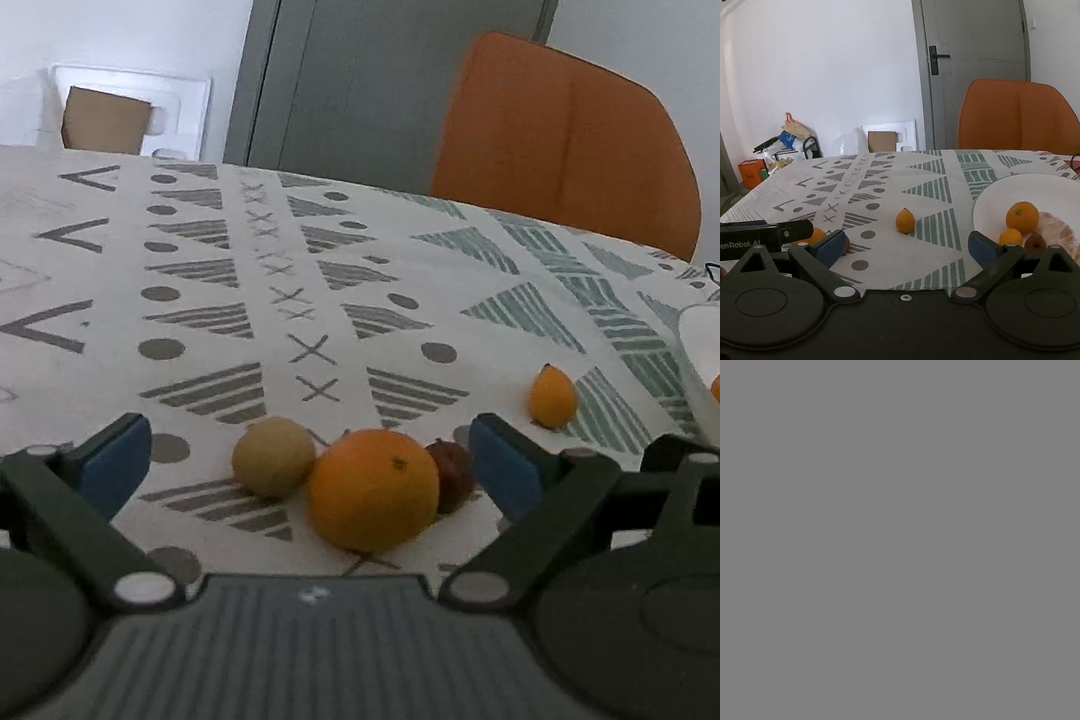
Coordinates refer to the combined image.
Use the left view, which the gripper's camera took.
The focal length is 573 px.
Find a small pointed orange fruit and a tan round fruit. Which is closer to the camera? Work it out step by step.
Small pointed orange fruit: pixel (552, 397), depth ≈ 24.2 cm
Tan round fruit: pixel (273, 457), depth ≈ 17.8 cm
Comparison: 17.8 < 24.2
Closer: tan round fruit
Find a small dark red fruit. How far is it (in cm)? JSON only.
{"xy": [452, 476], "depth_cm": 18.9}
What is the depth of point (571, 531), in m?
0.071
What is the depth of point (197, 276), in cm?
28.9
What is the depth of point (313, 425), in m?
0.220
